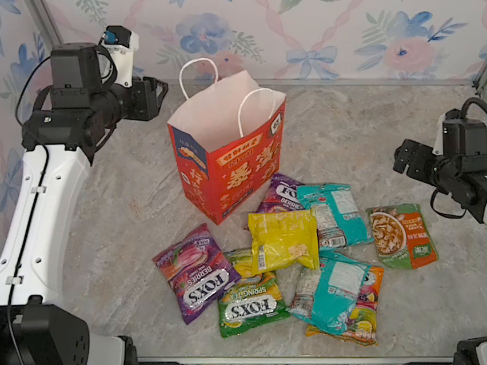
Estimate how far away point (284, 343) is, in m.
0.804
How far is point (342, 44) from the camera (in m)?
1.171
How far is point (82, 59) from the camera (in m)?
0.562
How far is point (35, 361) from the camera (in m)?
0.413
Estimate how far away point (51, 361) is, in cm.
40.7
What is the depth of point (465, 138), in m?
0.660
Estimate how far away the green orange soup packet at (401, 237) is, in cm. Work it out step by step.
Endpoints: (393, 204), (409, 270)
Actual span ≈ 14.2 cm
Span in the image = √((409 − 393)² + (270 − 204)²) = 68 px
Focal length ≈ 430 px
Distance from the camera = focal length × actual span ÷ span in the image = 430 × 14.2 ÷ 68 = 89.8 cm
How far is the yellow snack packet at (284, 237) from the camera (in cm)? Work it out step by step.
Endpoints: (282, 211), (286, 263)
Actual span ≈ 10.8 cm
Span in the image = √((286 − 282)² + (263 − 211)²) = 52 px
Distance from the camera = focal length × actual span ÷ span in the image = 430 × 10.8 ÷ 52 = 89.3 cm
